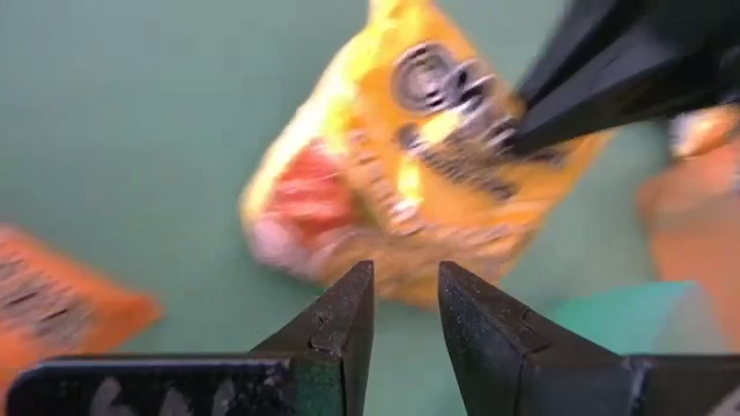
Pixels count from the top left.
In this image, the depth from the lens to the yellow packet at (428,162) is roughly 131 millimetres.
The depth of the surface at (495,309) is 74 millimetres.
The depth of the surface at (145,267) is 143 millimetres.
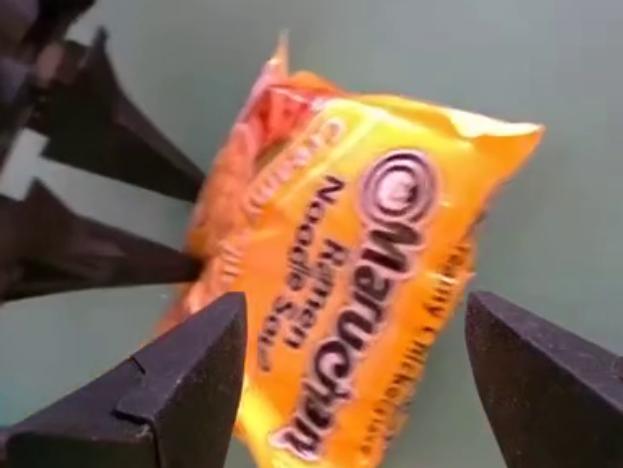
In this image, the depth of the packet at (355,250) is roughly 153 millimetres.
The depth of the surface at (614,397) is 63 millimetres.
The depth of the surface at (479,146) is 139 millimetres.
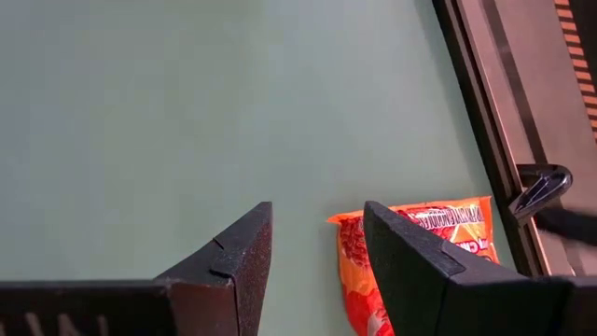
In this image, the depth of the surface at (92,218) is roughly 223 millimetres.
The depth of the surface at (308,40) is 270 millimetres.
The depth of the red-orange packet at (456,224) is 261 millimetres.
